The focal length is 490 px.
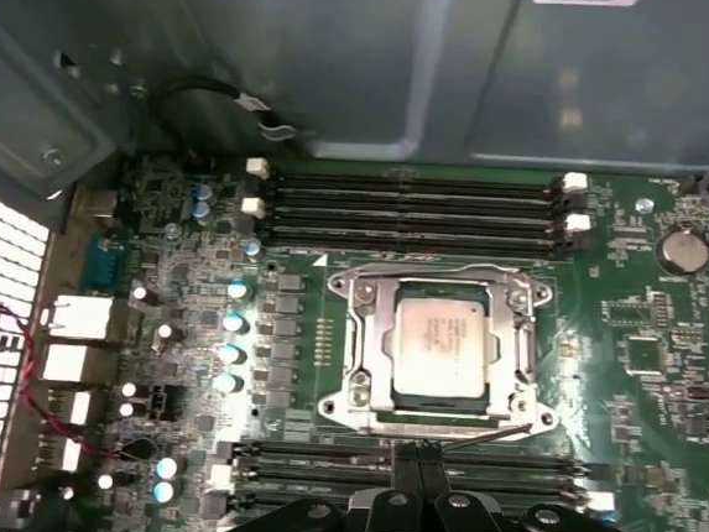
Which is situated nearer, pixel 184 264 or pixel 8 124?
pixel 8 124

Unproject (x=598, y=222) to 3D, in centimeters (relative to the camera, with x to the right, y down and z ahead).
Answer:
(11.8, -2.1, 23.3)

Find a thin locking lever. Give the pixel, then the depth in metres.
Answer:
[499,433], 0.207 metres

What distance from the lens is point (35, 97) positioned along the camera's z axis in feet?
0.51

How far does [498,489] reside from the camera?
0.652 feet

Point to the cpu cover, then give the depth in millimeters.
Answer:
(363, 349), 215 millimeters

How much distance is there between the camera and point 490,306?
21.6cm

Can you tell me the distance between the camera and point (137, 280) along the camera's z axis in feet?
0.76

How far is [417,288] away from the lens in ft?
0.73

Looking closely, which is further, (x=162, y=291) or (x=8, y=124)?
(x=162, y=291)

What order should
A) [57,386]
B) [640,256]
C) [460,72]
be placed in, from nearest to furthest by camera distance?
[460,72], [57,386], [640,256]

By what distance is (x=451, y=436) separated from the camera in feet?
0.68

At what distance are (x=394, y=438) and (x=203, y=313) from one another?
0.10 m

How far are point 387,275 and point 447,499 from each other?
0.13 m

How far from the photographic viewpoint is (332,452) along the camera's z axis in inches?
8.05

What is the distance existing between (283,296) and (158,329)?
0.06 metres

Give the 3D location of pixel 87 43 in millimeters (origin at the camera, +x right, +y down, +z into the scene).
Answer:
(-92, -76, 169)

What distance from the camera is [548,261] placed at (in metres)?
0.23

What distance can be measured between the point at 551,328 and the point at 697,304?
70 mm
